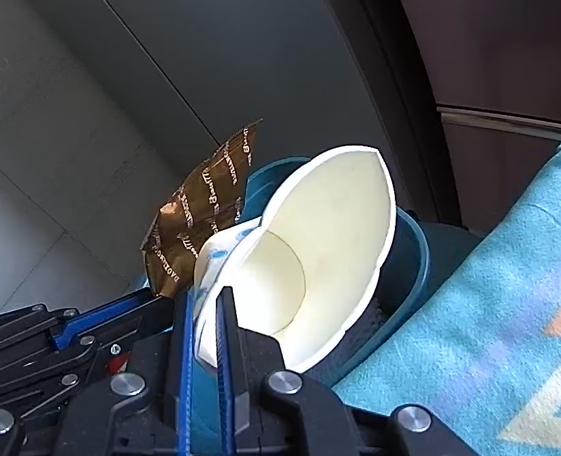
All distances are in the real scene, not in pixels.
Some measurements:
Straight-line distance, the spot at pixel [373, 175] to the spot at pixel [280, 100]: 23.8 in.
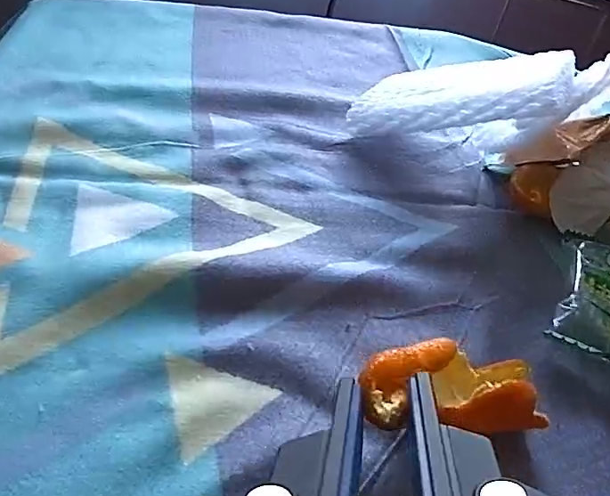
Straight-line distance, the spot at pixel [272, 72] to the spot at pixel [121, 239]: 7.1 in.
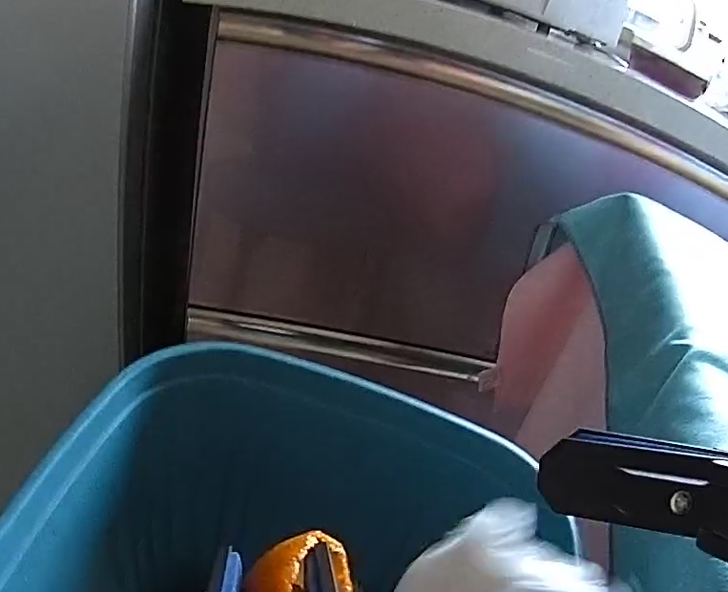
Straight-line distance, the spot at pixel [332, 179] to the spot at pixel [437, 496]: 14.7 in.
